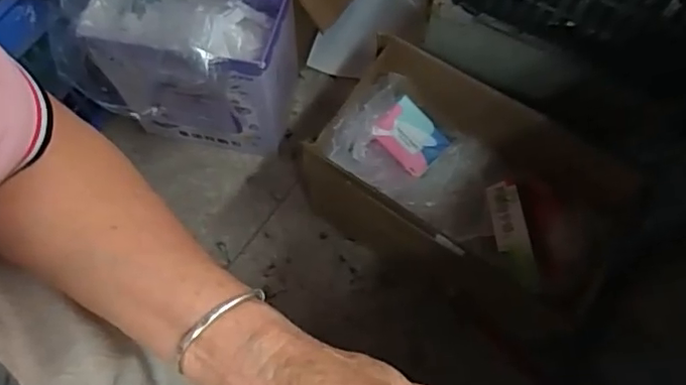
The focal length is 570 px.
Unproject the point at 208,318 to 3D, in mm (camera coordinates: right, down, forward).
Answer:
(-66, 62, 280)

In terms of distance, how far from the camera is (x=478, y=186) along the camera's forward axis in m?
0.974

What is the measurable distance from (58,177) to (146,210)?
0.046m

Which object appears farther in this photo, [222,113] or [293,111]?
[293,111]

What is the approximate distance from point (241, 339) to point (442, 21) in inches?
25.29

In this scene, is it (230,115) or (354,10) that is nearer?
(230,115)

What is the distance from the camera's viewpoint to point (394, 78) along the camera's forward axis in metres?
0.937

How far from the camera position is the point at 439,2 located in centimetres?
78.0

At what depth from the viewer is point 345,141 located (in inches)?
37.02

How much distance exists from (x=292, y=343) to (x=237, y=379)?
0.031 metres

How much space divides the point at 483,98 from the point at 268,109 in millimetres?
361

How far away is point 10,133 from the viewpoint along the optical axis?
275mm

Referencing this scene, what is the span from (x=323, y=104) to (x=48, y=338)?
935 mm

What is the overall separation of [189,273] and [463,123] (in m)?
0.758

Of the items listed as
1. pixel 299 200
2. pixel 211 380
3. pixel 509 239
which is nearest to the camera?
pixel 211 380

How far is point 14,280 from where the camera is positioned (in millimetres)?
349

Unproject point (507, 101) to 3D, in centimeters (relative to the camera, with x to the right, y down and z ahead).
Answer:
(24.3, -13.5, 84.8)

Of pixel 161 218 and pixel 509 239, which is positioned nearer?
pixel 161 218

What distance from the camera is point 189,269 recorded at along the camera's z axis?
290mm

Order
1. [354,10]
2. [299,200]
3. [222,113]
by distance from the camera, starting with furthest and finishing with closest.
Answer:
[354,10] → [299,200] → [222,113]

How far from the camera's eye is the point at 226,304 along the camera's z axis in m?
0.284

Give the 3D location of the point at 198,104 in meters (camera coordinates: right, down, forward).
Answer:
(-0.244, -0.149, 0.970)

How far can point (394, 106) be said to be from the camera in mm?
939
